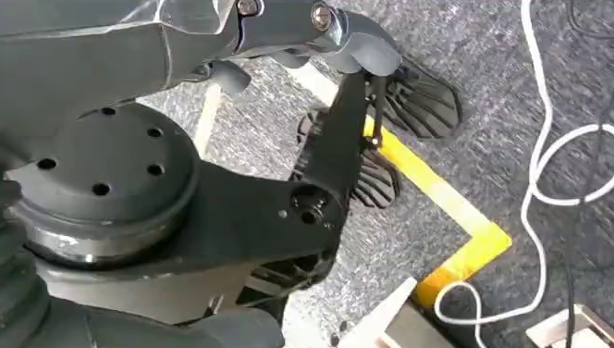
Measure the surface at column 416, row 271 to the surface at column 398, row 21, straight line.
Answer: About 477 mm, straight-line.
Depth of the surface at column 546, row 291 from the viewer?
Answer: 651 mm from the camera.
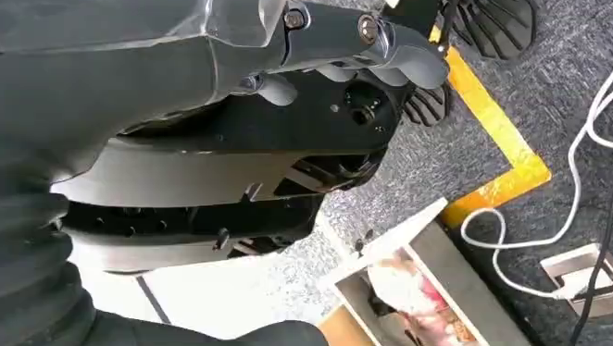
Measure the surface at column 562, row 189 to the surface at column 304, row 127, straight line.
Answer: About 532 mm, straight-line.
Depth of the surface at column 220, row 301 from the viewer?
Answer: 2233 mm from the camera.
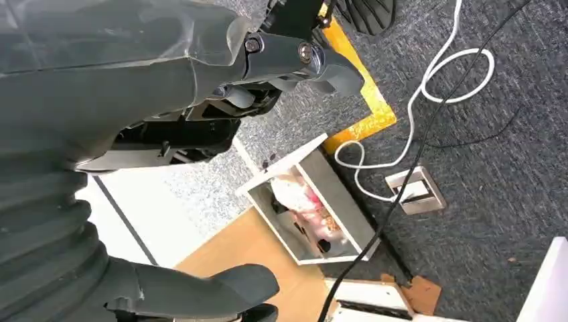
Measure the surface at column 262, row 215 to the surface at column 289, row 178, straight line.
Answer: About 204 mm, straight-line.
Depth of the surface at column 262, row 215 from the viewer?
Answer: 1057 mm from the camera.
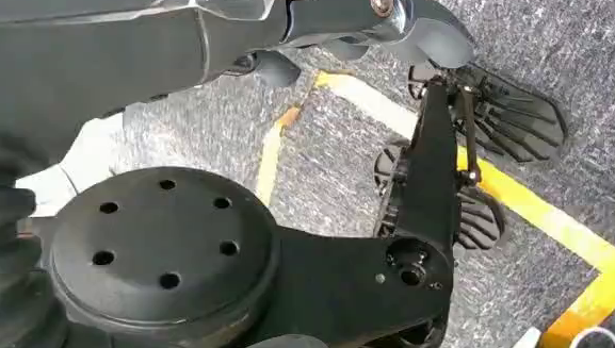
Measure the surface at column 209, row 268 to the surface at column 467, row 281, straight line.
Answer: About 675 mm, straight-line.
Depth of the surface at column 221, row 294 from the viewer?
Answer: 228 mm from the camera.
